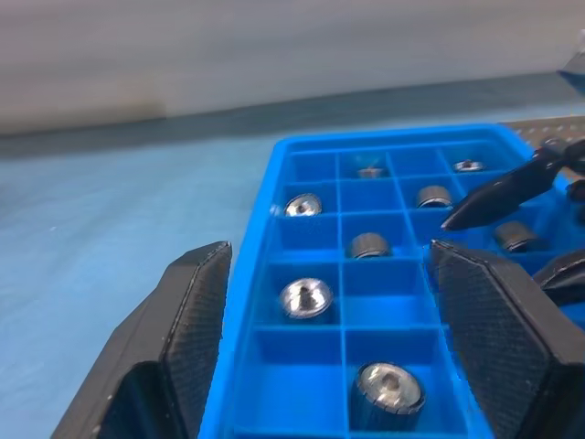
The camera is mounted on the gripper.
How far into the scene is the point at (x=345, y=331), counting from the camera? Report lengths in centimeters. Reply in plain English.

20.1 cm from the camera.

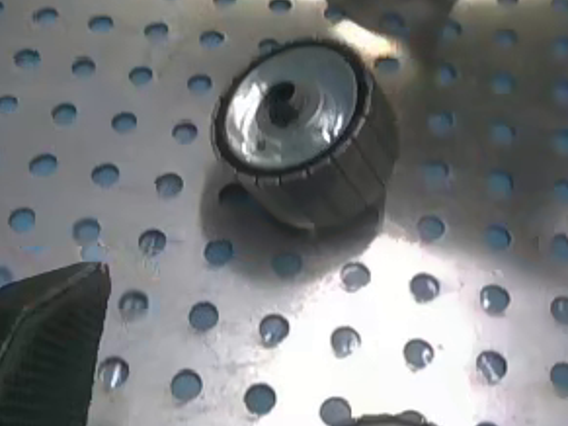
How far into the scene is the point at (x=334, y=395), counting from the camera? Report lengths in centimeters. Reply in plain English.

14.9 cm from the camera.

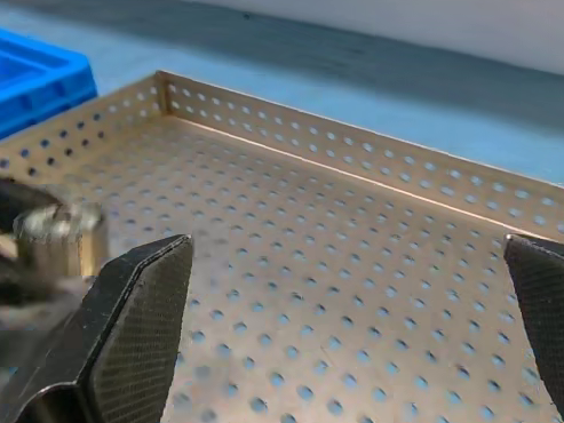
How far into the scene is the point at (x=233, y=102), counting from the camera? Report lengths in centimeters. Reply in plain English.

35.0 cm from the camera.

